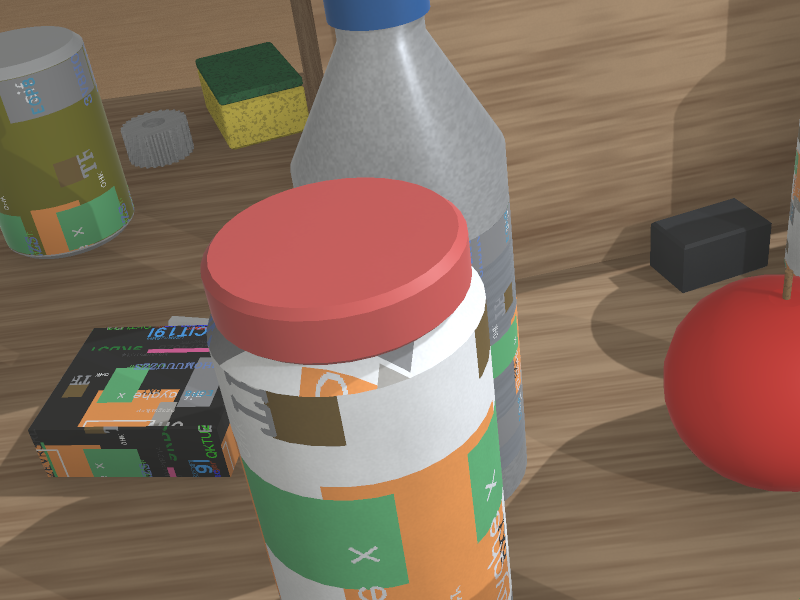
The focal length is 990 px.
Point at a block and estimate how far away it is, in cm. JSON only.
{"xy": [709, 244], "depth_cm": 43.8}
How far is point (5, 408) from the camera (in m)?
0.44
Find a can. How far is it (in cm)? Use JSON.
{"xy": [56, 148], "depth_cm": 51.6}
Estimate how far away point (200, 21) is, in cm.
410.2
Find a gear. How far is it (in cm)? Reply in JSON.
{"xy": [157, 138], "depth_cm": 62.8}
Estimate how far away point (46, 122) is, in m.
0.51
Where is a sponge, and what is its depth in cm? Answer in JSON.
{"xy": [253, 94], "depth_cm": 62.9}
